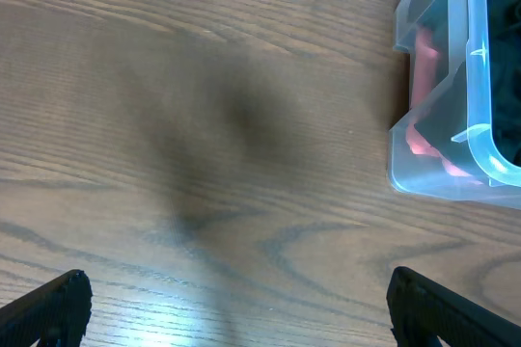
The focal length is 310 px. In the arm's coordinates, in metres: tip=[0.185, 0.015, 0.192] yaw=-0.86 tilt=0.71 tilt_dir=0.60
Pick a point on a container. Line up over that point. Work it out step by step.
Container: at (448, 164)
Going straight down, the gripper lands at: (209, 264)
Offset right in the image ≈ 0.182 m
Offset up in the image ≈ 0.078 m
Image right, in the arm's axes = (cos(yaw), sin(yaw)) = (cos(-0.86), sin(-0.86)) = (0.652, -0.758)
Image up, in the arm's axes = (-sin(yaw), cos(yaw)) = (0.758, 0.652)
Move = offset right * image right + offset up * image up = 0.182 * (0.652, -0.758) + 0.078 * (0.758, 0.652) = (0.178, -0.087) m
Target = tip + move = (0.185, 0.015) + (0.178, -0.087) = (0.363, -0.072) m
Length of the move = sqrt(0.178^2 + (-0.087)^2) = 0.198 m
Already lined up (within 0.02 m)? 0.198 >= 0.02, so no
